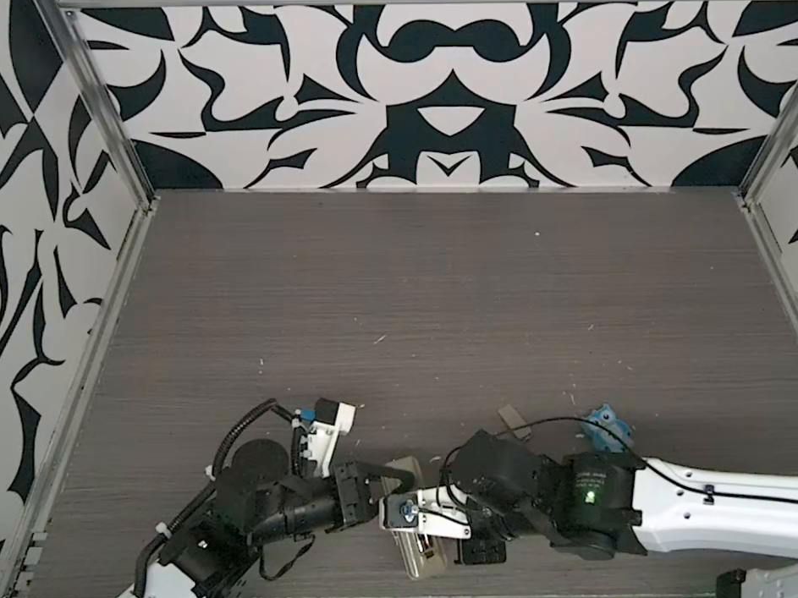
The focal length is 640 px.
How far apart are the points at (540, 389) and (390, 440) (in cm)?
23.8
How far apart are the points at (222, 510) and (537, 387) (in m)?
0.503
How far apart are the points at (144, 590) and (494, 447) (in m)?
0.334
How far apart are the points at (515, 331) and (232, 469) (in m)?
0.535
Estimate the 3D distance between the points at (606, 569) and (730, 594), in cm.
17.5
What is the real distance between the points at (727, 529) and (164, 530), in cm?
52.4
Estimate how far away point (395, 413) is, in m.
0.949
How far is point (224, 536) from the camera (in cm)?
65.8
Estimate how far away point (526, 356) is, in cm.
101.8
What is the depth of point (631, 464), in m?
0.549
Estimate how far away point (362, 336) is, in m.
1.031
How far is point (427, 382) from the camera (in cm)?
97.8
